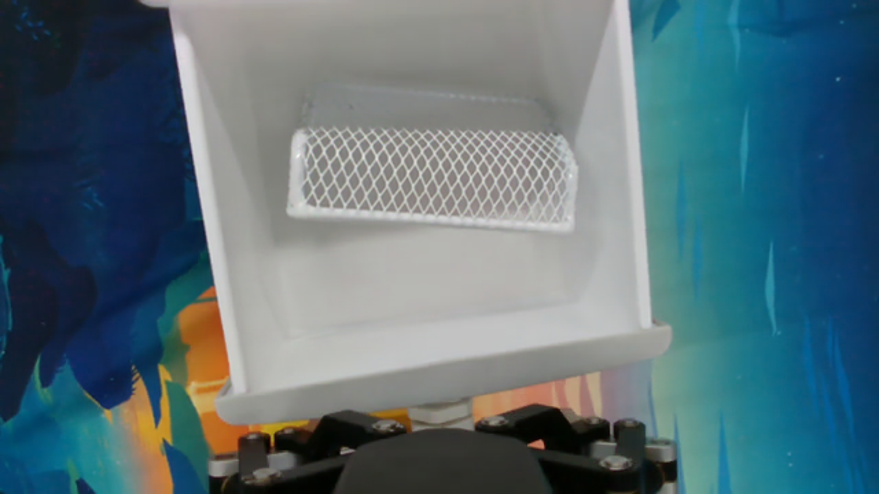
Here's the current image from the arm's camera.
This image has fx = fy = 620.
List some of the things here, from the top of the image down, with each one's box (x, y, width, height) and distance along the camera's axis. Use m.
white plastic bin: [152, 0, 518, 424], 0.307 m
white wire mesh basket: [287, 86, 290, 146], 0.240 m

